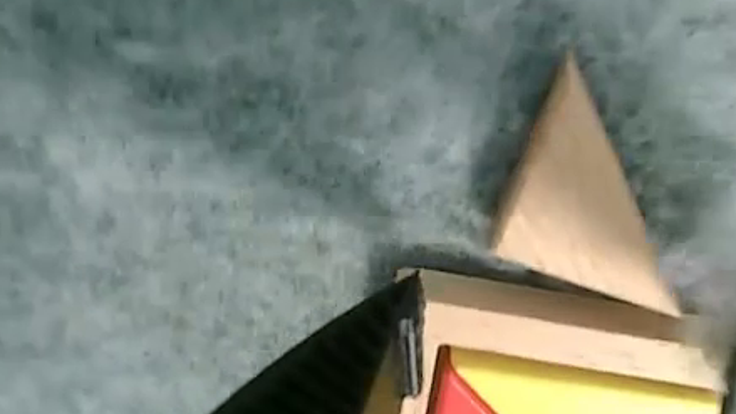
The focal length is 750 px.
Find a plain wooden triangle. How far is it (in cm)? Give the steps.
Position in the image: (572, 198)
Edge pixels: (492, 238), (625, 183)
Span in pixels = sqrt((625 - 492)^2 + (238 - 183)^2) = 144 px
Actual span ≈ 2.5 cm
Distance = focal length * actual span / span in pixels = 750 * 2.5 / 144 = 13.0 cm
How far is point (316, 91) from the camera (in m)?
0.127
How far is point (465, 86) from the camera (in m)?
0.126
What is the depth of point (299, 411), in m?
0.099
